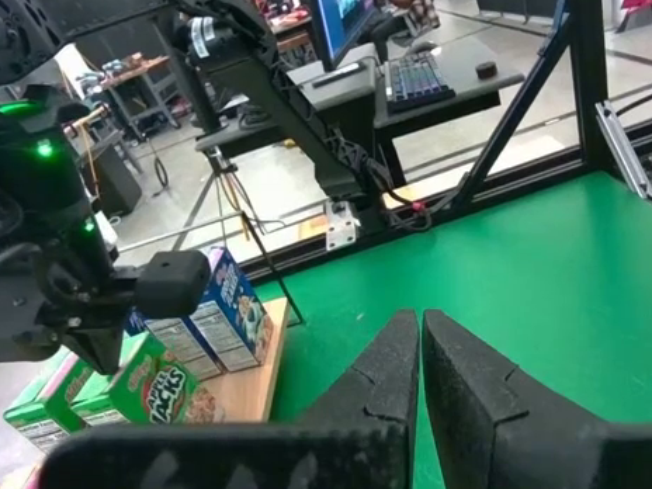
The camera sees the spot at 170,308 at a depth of 33.2 centimetres.
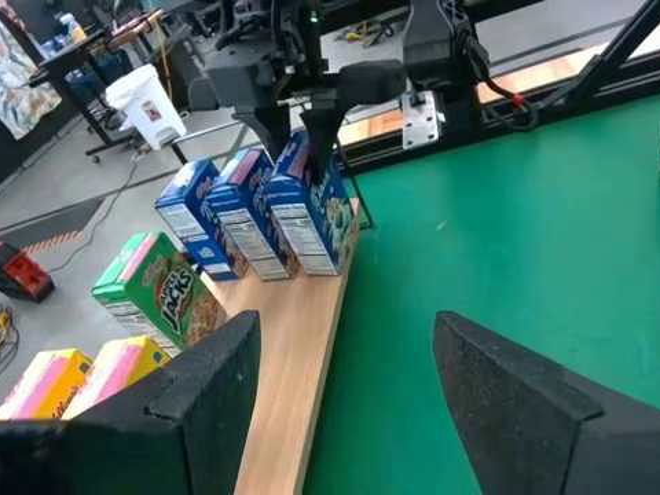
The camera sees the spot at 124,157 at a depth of 393.8 centimetres.
